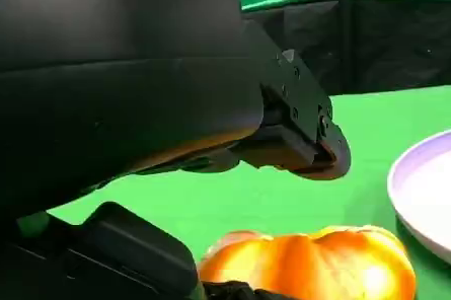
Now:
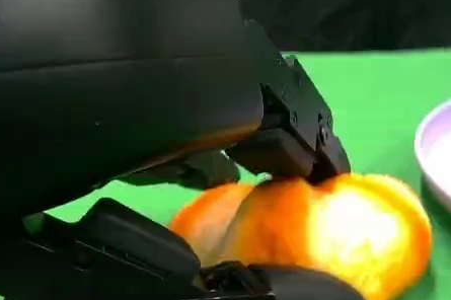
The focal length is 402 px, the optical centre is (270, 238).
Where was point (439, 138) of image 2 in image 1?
[410, 179]
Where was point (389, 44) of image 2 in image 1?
[354, 82]
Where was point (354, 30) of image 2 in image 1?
[320, 71]
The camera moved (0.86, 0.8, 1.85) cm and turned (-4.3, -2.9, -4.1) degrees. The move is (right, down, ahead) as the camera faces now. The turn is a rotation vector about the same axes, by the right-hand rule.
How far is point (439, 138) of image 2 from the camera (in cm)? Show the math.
Same point in image 1: (410, 179)
Lens distortion: small
Without the rotation = (410, 179) rotated by (4.3, 2.9, 4.1) degrees = (440, 158)
Disparity in y = 158 - 138 = 20 px
Pixels from centre = 158 - 238 = -80 px
Depth = (focal length * move down - pixels from centre * move ahead) / disparity = (402 * 0.8 - (-80) * 1.85) / 20 = (321.6 - (-148)) / 20 = 469.6 / 20 = 23.5 cm
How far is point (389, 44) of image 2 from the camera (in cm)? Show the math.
Same point in image 1: (354, 82)
Lens distortion: small
Without the rotation = (354, 82) rotated by (4.3, 2.9, 4.1) degrees = (391, 51)
Disparity in y = 51 - 44 = 7 px, too small to triangulate
Estimated depth: about 79.2 cm
